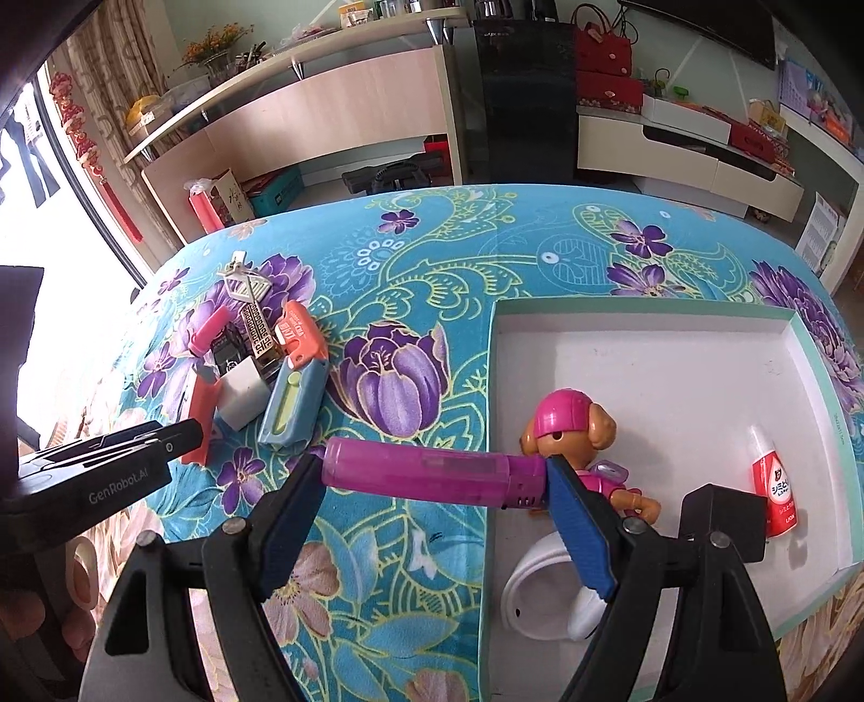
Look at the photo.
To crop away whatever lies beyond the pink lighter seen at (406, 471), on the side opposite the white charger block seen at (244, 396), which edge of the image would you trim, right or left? right
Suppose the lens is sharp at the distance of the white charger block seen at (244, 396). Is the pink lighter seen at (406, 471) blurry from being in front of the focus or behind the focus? in front of the focus
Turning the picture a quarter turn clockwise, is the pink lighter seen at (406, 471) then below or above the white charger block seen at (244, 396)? below
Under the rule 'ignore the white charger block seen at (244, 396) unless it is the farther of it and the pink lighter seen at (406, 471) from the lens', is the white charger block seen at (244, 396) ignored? no
